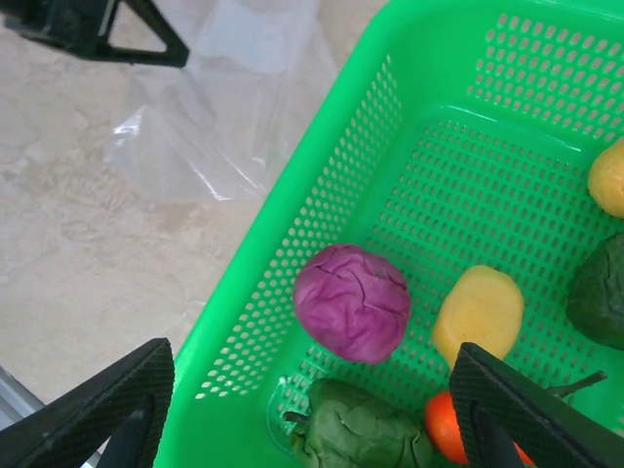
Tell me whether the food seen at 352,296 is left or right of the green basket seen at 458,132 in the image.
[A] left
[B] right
A
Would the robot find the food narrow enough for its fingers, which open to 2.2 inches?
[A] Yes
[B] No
B
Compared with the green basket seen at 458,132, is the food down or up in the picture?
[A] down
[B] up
A
